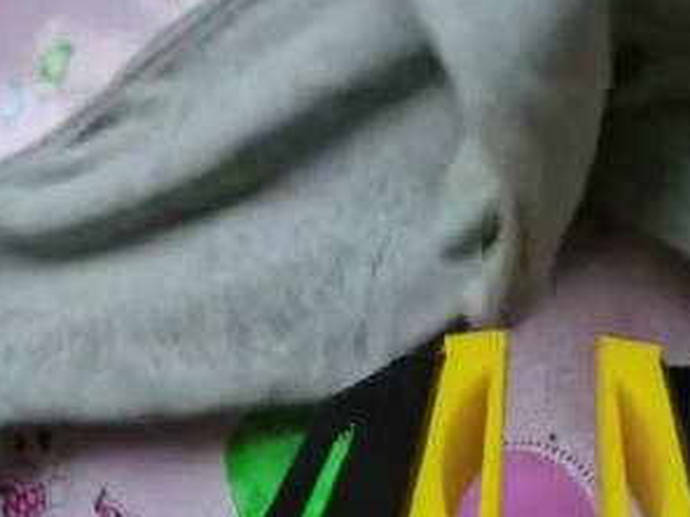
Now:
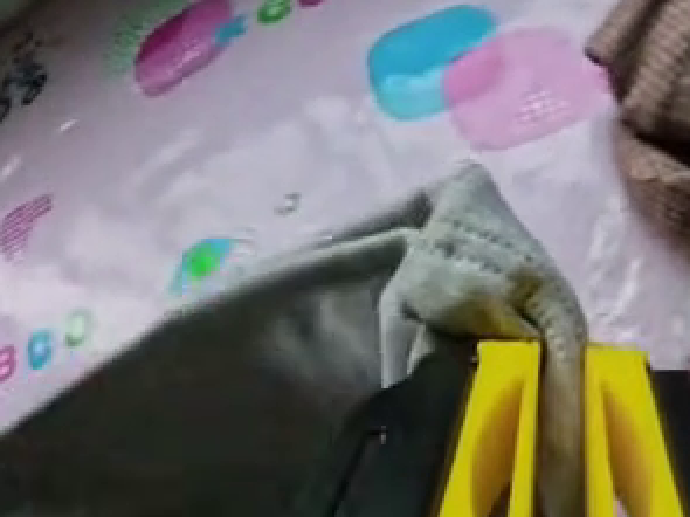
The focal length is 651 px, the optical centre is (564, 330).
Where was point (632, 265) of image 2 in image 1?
out of view
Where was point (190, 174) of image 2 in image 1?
out of view
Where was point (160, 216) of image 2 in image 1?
out of view
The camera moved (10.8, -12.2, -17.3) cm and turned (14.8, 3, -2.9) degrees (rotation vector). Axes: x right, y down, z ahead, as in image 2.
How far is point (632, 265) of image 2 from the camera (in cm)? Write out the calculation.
Match in image 1: out of view, so can't triangulate
Depth ~ 55.3 cm
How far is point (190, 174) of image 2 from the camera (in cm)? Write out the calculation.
Match in image 1: out of view, so can't triangulate
Depth ~ 65.0 cm
